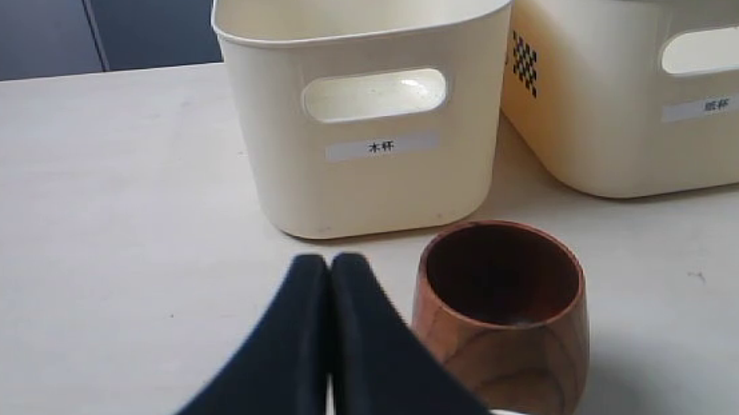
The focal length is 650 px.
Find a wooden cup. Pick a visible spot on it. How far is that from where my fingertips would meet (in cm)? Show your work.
Where the fingertips would meet: at (329, 304), depth ≈ 12.0 cm
Wooden cup: at (504, 312), depth ≈ 34.6 cm
Forward = object depth − fingertip depth = 34.6 − 12.0 = 22.6 cm
Right of the fingertips ≈ 9.5 cm
Down from the fingertips ≈ 6.4 cm
Total distance = √(forward² + right² + down²) = √(22.6² + 9.5² + 6.4²) = 25.3 cm
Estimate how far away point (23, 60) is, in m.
1.044
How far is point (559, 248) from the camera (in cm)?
30.6
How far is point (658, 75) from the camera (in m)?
0.394
